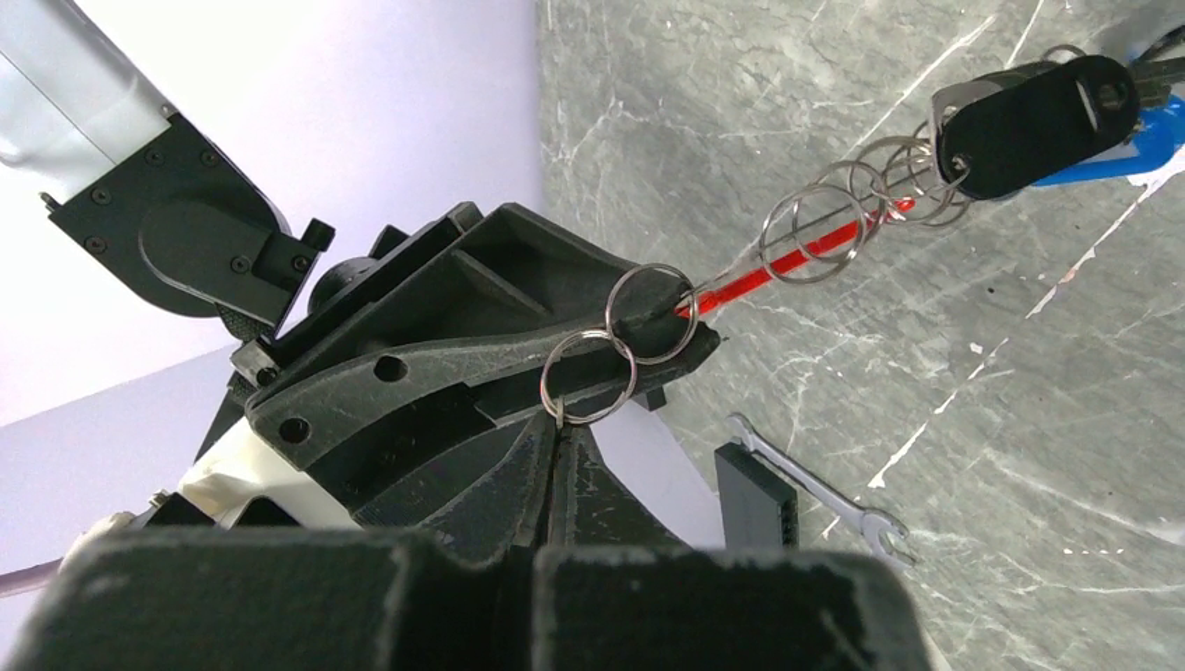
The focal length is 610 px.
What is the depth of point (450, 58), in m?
0.744
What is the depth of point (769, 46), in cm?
40.1
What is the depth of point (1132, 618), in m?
0.328
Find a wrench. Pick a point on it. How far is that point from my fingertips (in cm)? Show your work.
Where the fingertips would meet: pixel (566, 410), depth ≈ 14.9 cm
Wrench: pixel (869, 520), depth ≈ 49.1 cm
Forward = object depth − fingertip depth = 49.1 − 14.9 = 34.2 cm
Right of the fingertips ≈ 23.4 cm
Down from the fingertips ≈ 13.1 cm
Total distance = √(forward² + right² + down²) = √(34.2² + 23.4² + 13.1²) = 43.5 cm
